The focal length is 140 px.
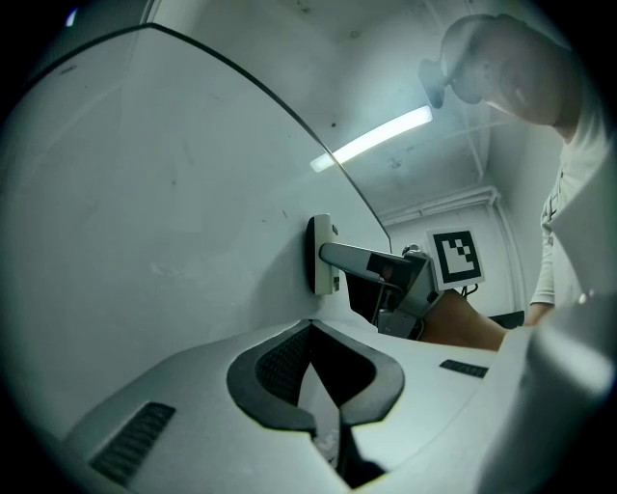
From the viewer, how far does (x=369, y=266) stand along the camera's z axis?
14.4 cm

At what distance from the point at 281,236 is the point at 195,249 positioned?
0.318ft

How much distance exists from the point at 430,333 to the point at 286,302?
0.172 m

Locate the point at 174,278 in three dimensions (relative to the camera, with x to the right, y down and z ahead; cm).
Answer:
(-10.2, 2.4, 8.7)

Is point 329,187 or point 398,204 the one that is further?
point 398,204

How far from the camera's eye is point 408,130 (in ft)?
3.835

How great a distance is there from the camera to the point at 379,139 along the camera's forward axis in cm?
122.7

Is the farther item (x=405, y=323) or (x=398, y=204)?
(x=398, y=204)

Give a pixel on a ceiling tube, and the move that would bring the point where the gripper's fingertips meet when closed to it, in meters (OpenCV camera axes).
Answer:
[371, 140], offset (0.657, -1.181, 1.153)

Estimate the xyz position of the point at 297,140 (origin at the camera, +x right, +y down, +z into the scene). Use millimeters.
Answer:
(-22, -209, 247)

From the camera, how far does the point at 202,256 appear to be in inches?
4.21

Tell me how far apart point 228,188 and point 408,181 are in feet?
8.051

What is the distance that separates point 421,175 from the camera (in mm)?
1631

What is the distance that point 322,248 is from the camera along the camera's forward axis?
0.587 feet

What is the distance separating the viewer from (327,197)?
0.291 meters

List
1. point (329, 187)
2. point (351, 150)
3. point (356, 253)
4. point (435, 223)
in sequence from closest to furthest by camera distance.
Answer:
point (356, 253) < point (329, 187) < point (351, 150) < point (435, 223)

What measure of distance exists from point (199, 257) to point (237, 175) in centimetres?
9.7

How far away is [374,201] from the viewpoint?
2339 mm
